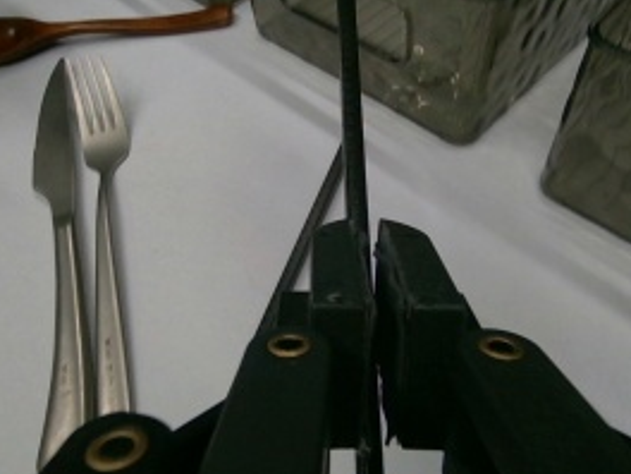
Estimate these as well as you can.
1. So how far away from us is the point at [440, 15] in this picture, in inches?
7.6 inches
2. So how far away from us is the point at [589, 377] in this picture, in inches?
6.8 inches
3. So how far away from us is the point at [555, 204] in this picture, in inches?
8.4 inches
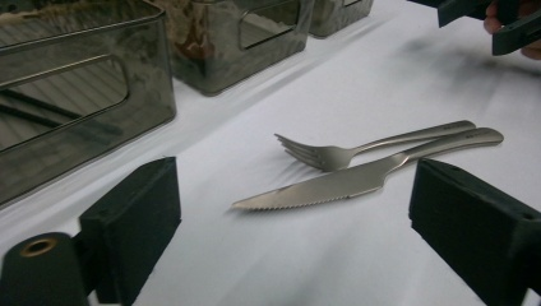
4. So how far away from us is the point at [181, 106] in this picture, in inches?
8.9 inches
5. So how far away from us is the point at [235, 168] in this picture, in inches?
7.3 inches
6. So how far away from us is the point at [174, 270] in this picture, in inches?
5.3 inches
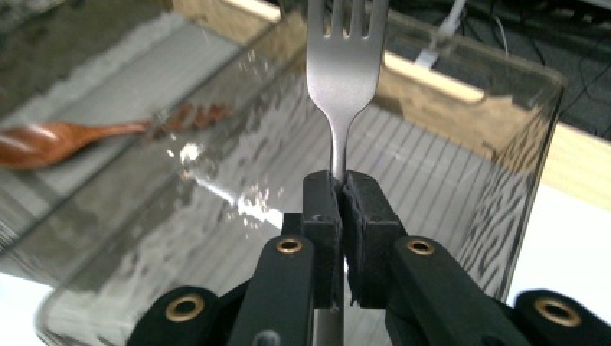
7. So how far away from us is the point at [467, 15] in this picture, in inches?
57.2 inches
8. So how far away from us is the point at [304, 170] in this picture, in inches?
9.4 inches
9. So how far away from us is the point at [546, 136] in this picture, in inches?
6.8 inches
